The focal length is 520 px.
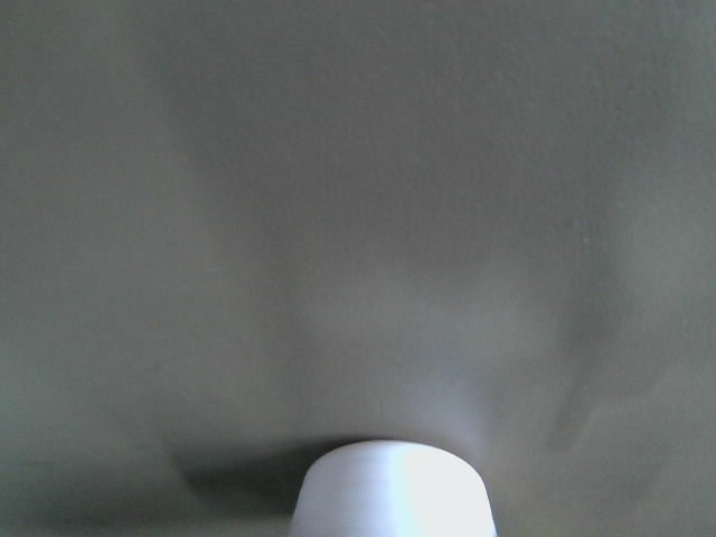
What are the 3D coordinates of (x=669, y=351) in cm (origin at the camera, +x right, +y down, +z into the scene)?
(7.1, 1.9, 11.8)

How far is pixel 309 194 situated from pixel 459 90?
0.104 ft

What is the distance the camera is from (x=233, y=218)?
9.9 centimetres

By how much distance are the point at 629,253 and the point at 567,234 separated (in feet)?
0.044

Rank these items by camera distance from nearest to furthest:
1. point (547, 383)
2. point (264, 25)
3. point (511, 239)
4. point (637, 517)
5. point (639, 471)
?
1. point (264, 25)
2. point (511, 239)
3. point (547, 383)
4. point (639, 471)
5. point (637, 517)

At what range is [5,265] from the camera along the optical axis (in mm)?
113

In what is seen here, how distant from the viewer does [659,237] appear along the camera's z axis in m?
0.095

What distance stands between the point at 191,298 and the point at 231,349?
0.75 inches

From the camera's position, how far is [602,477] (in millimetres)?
161

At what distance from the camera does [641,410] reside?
0.442ft

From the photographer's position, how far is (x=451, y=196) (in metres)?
0.092

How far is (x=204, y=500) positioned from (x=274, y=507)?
0.088 feet

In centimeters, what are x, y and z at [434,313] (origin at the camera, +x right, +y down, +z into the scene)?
(1.7, 1.0, 11.4)

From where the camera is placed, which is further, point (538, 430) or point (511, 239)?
point (538, 430)

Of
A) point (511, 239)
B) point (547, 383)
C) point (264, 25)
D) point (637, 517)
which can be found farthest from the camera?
point (637, 517)

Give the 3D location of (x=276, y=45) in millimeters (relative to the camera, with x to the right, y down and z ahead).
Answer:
(-12, -32, 76)

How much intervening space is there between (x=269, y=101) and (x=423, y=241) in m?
0.038

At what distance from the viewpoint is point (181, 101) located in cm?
8.3

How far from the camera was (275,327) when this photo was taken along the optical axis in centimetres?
12.1

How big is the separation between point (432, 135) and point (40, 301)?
0.321ft

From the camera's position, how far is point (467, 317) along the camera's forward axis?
114mm

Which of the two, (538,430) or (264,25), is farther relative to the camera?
(538,430)

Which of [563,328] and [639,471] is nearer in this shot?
[563,328]
